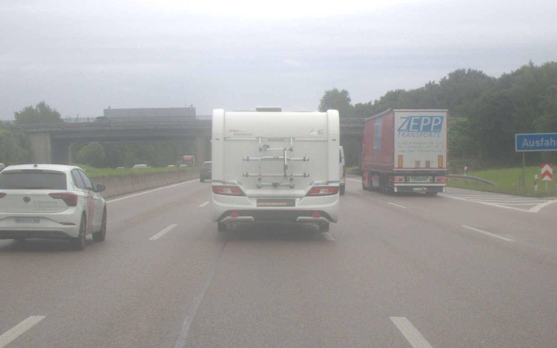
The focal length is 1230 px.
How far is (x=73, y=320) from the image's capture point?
1185cm

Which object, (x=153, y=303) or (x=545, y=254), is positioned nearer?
(x=153, y=303)

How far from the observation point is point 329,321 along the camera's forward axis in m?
11.8

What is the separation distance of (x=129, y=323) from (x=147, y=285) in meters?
3.58

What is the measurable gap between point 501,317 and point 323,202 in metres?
10.0

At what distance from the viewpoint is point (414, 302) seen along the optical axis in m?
13.6

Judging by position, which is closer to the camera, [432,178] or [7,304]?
[7,304]

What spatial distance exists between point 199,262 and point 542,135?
50822 millimetres

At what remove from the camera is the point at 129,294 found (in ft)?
46.3

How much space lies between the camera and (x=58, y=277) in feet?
52.6

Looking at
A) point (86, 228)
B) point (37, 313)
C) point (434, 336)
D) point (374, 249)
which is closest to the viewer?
point (434, 336)

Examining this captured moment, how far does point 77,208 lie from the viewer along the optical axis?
1916 cm

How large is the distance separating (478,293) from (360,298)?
154 centimetres

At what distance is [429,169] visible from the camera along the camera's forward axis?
54613mm

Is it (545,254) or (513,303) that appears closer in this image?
(513,303)

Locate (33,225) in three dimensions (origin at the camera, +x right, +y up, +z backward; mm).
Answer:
(-3666, -759, -18359)

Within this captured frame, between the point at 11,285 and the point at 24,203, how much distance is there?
11.7 ft

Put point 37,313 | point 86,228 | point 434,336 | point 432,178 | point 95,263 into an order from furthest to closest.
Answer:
point 432,178 → point 86,228 → point 95,263 → point 37,313 → point 434,336

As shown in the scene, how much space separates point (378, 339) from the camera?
35.1 feet

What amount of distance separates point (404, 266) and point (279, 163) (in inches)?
184

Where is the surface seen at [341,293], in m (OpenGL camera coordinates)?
(0.74, -1.39, -14.44)

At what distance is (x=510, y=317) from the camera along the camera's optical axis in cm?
1243

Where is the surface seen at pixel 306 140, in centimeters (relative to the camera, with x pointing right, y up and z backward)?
(51, 60, -2214)
